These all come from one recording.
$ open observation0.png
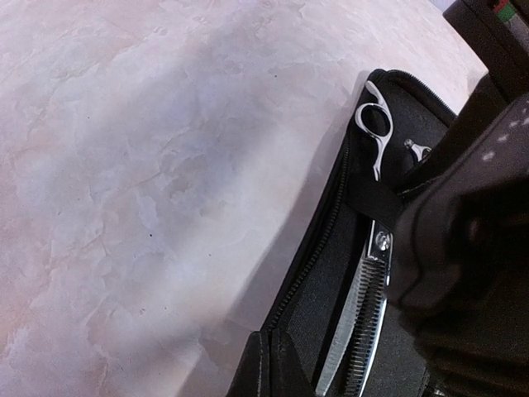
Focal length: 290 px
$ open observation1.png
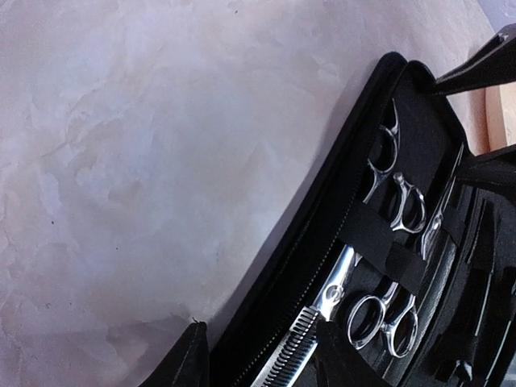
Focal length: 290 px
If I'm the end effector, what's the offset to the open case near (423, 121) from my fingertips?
That's 10.3 cm to the right, 6.0 cm up and 9.6 cm forward.

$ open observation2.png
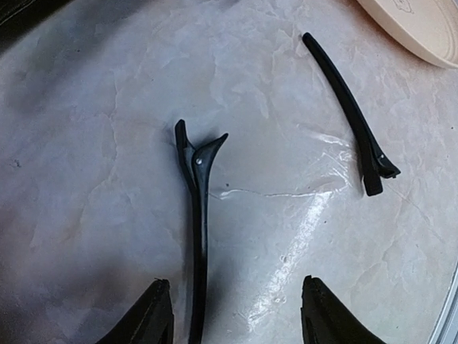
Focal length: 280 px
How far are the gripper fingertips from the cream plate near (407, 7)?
About 31.3 cm.

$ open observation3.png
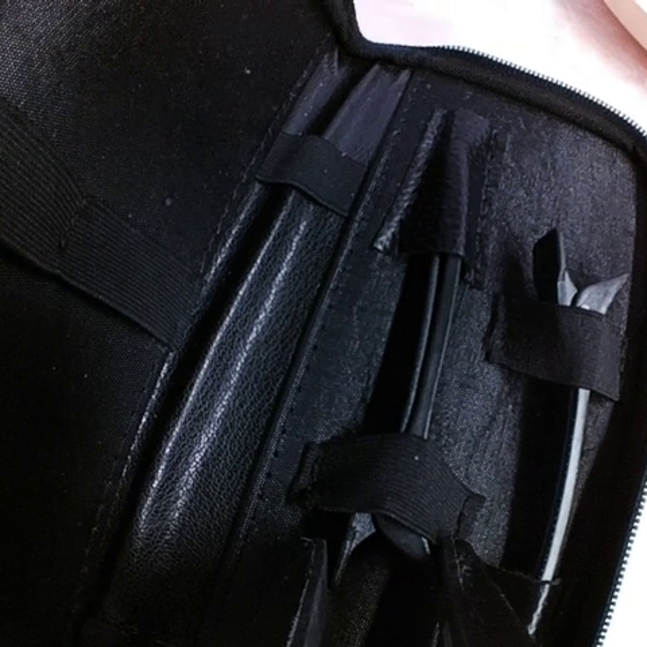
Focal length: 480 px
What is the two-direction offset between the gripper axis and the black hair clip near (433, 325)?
Shift 1.2 cm to the right and 3.7 cm up.

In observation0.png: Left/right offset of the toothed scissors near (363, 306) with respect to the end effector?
My estimate is 4.0 cm to the right.

